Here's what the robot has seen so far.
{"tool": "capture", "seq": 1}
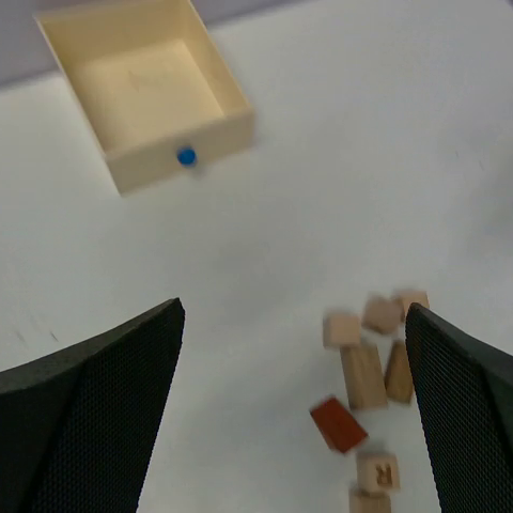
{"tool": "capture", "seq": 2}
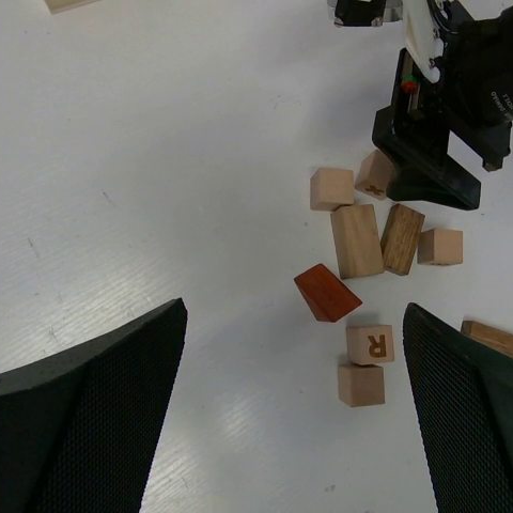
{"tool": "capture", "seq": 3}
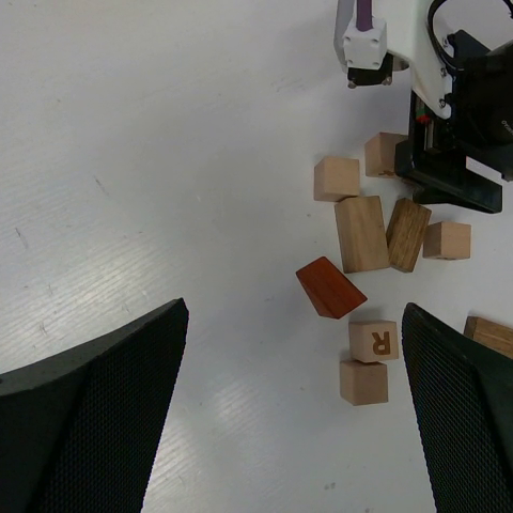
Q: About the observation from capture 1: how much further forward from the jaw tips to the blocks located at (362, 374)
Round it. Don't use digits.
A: Nine centimetres
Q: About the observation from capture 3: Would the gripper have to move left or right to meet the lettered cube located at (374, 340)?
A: Right
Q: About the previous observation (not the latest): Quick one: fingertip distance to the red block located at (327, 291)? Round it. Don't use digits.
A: Nineteen centimetres
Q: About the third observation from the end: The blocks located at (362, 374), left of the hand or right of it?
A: Right
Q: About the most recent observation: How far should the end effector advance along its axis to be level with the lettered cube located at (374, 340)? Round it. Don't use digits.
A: Eight centimetres
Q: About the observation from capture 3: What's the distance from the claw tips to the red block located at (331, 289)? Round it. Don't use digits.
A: Eighteen centimetres
